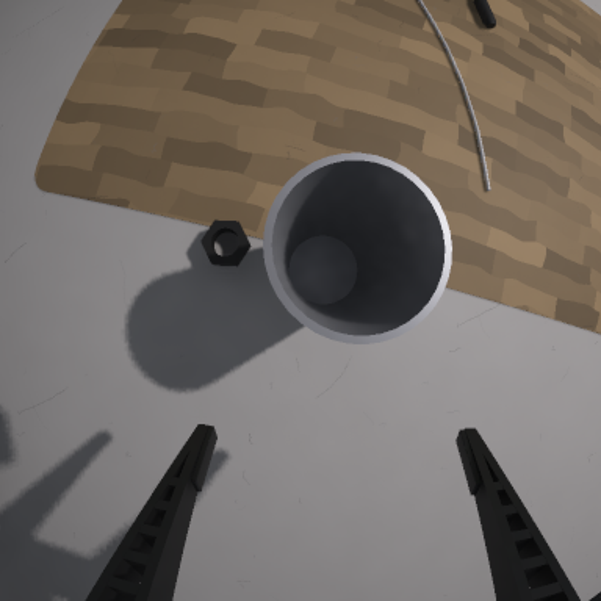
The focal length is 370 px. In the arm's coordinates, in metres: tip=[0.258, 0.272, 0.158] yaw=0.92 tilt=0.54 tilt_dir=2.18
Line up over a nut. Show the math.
Nut: pixel (221, 230)
Going straight down, the gripper lands at: (306, 375)
Gap right in the picture ≈ -0.054 m
Gap up in the picture ≈ 0.089 m
Picture right, in the arm's axes = (cos(yaw), sin(yaw)) = (cos(0.92), sin(0.92)) = (0.606, 0.796)
Picture up, in the arm's axes = (-sin(yaw), cos(yaw)) = (-0.796, 0.606)
Move = gap right × picture right + gap up × picture up = -0.054 × (0.606, 0.796) + 0.089 × (-0.796, 0.606) = (-0.104, 0.011) m
New position = tip + move = (0.258, 0.272) + (-0.104, 0.011) = (0.154, 0.283) m
Distance to move = √((-0.104)² + 0.011²) = 0.105 m
Already lined up (within 0.02 m)? 0.105 ≥ 0.02, so no
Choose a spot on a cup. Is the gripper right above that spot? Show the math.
Cup: pixel (357, 248)
Going straight down, the gripper lands at: (306, 375)
Gap right in the picture ≈ 0.029 m
Gap up in the picture ≈ 0.080 m
Picture right, in the arm's axes = (cos(yaw), sin(yaw)) = (cos(0.92), sin(0.92)) = (0.606, 0.796)
Picture up, in the arm's axes = (-sin(yaw), cos(yaw)) = (-0.796, 0.606)
Move = gap right × picture right + gap up × picture up = 0.029 × (0.606, 0.796) + 0.080 × (-0.796, 0.606) = (-0.046, 0.072) m
New position = tip + move = (0.258, 0.272) + (-0.046, 0.072) = (0.212, 0.344) m
Distance to move = √((-0.046)² + 0.072²) = 0.085 m
Lined up (within 0.02 m)? 0.085 ≥ 0.02, so no
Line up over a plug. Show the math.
Plug: pixel (485, 13)
Going straight down, the gripper lands at: (306, 375)
Gap right in the picture ≈ 0.151 m
Gap up in the picture ≈ 0.312 m
Picture right, in the arm's axes = (cos(yaw), sin(yaw)) = (cos(0.92), sin(0.92)) = (0.606, 0.796)
Picture up, in the arm's axes = (-sin(yaw), cos(yaw)) = (-0.796, 0.606)
Move = gap right × picture right + gap up × picture up = 0.151 × (0.606, 0.796) + 0.312 × (-0.796, 0.606) = (-0.157, 0.309) m
New position = tip + move = (0.258, 0.272) + (-0.157, 0.309) = (0.101, 0.581) m
Distance to move = √((-0.157)² + 0.309²) = 0.347 m
Already lined up (within 0.02 m)? 0.347 ≥ 0.02, so no
